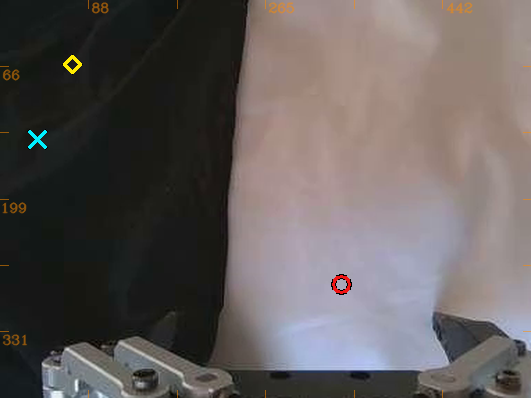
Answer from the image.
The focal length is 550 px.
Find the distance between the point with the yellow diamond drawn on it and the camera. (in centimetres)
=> That's 35.2cm.
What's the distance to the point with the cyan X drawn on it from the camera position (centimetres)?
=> Roughly 30.6cm from the viewpoint.
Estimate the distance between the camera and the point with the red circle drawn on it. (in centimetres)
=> 22.7cm or so.
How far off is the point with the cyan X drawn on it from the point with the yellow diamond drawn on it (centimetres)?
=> Best guess: 7.1cm.
